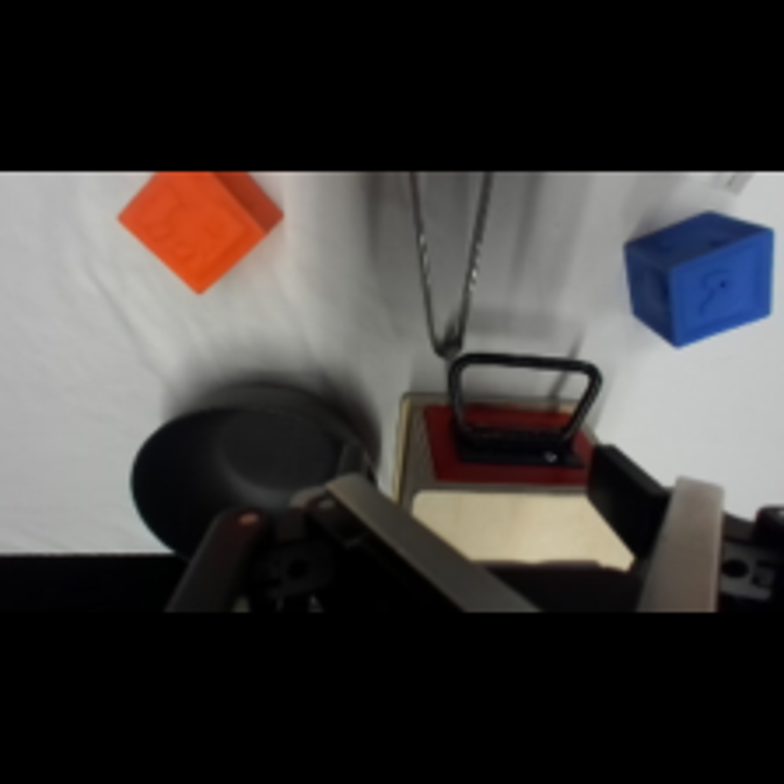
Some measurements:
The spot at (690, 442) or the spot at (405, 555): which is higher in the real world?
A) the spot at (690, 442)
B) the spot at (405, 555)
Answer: B)
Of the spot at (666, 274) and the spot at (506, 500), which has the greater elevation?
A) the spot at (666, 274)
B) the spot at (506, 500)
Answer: B)
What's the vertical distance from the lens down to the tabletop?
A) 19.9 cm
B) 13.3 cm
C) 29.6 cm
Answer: C)
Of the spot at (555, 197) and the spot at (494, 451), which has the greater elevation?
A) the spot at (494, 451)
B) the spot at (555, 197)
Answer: A)
